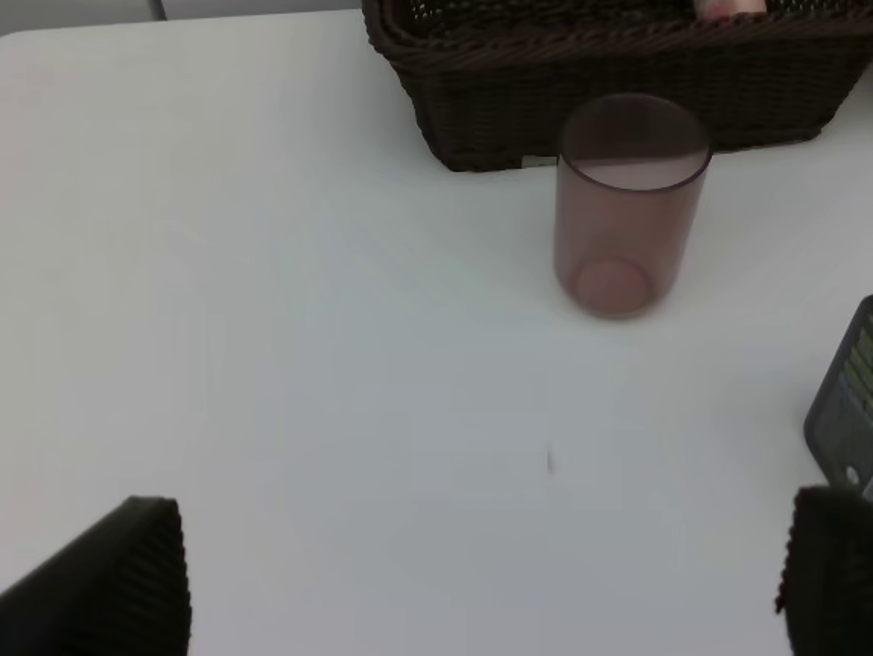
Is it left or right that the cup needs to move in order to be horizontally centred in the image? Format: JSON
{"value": "left"}
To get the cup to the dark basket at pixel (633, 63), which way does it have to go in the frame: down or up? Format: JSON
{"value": "up"}
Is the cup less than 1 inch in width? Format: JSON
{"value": false}
